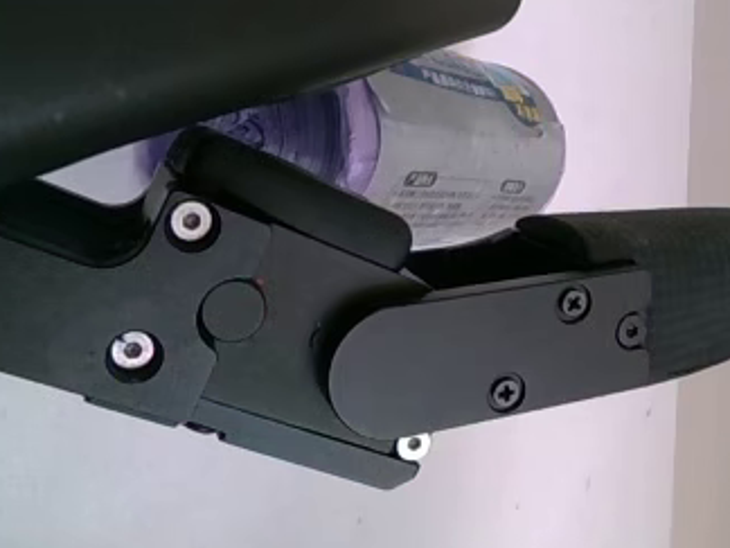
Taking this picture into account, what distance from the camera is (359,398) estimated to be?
0.09 meters

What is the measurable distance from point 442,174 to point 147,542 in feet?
0.32

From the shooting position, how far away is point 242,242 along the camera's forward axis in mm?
80

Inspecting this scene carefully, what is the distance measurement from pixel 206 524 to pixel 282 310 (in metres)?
0.13

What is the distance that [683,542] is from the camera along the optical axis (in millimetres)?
597

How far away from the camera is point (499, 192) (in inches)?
7.68

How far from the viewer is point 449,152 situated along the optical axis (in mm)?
178

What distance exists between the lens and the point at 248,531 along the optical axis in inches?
8.51

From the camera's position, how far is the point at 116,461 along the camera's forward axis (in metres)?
0.18

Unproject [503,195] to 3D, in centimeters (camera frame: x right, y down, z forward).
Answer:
(3.1, -1.8, 19.7)

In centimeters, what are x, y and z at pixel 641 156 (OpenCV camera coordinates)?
(14.3, -6.1, 44.5)

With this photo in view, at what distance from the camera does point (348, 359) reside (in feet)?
0.28

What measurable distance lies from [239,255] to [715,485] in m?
0.57

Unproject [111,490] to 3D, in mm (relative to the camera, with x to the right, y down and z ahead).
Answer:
(-49, 41, 180)

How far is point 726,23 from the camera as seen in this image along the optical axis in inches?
18.81

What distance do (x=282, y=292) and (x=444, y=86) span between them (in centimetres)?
10.7
